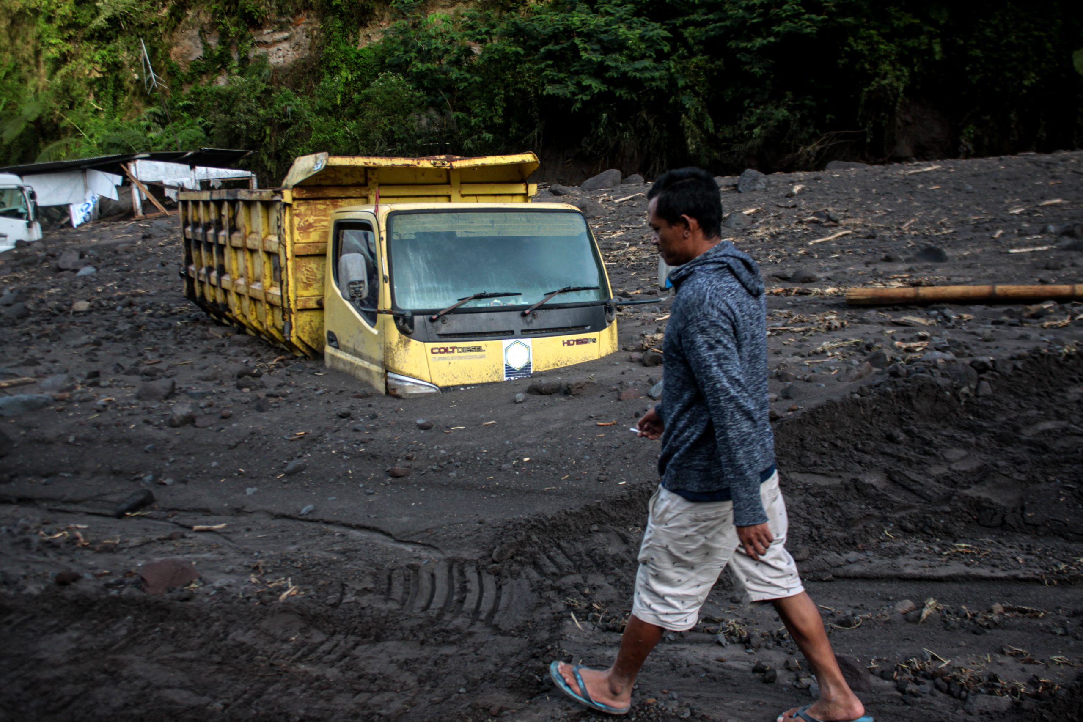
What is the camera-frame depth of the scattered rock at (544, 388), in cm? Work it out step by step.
Opposite edges: (526, 389), (563, 386)
Actual size parallel to the image plane ≈ 27.0 cm
Size in the image = √((563 − 526)² + (389 − 386)²) = 37 px
Focal length ≈ 810 px
Depth = focal length × actual size / size in the image = 810 × 27.0 / 37 = 591.1 cm
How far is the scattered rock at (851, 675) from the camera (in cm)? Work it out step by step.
Opposite edges: (836, 655), (870, 692)
Actual size parallel to the image plane ≈ 18.1 cm
Size in the image = √((870 − 836)² + (692 − 655)²) = 50 px
Depth = focal length × actual size / size in the image = 810 × 18.1 / 50 = 293.2 cm
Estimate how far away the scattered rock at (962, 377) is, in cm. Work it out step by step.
Opposite edges: (945, 370), (978, 380)
Actual size parallel to the image plane ≈ 23.4 cm
Size in the image = √((978 − 945)² + (380 − 370)²) = 34 px
Depth = focal length × actual size / size in the image = 810 × 23.4 / 34 = 557.5 cm
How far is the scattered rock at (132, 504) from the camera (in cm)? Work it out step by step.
Opposite edges: (114, 514), (153, 494)
Actual size parallel to the image plane ≈ 25.5 cm
Size in the image = √((153 − 114)² + (514 − 494)²) = 44 px
Depth = focal length × actual size / size in the image = 810 × 25.5 / 44 = 469.4 cm
